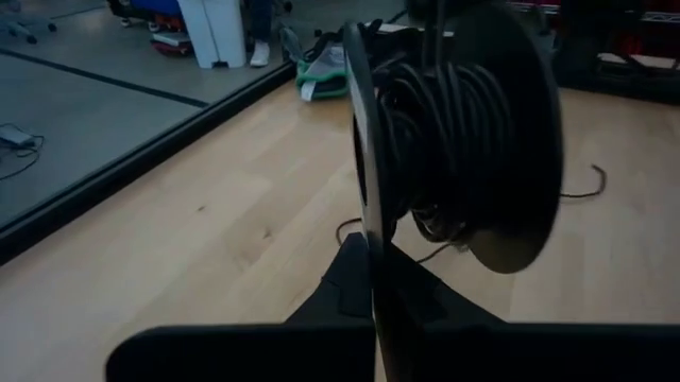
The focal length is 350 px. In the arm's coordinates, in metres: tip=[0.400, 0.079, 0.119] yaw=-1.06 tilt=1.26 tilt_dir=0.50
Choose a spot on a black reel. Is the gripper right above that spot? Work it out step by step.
Black reel: at (457, 139)
Where the gripper would land: below the picture
Gap right in the picture ≈ 0.018 m
Gap up in the picture ≈ 0.002 m
Picture right, in the arm's axes = (cos(yaw), sin(yaw)) = (cos(-1.06), sin(-1.06)) = (0.489, -0.872)
Picture up, in the arm's axes = (-sin(yaw), cos(yaw)) = (0.872, 0.489)
Move = gap right · picture right + gap up · picture up = 0.018 · (0.489, -0.872) + 0.002 · (0.872, 0.489) = (0.011, -0.015) m
Target = tip + move = (0.400, 0.079) + (0.011, -0.015) = (0.411, 0.064) m
Length of the move = √(0.011² + (-0.015)²) = 0.019 m
Lined up (within 0.02 m)? 0.019 < 0.02, so yes
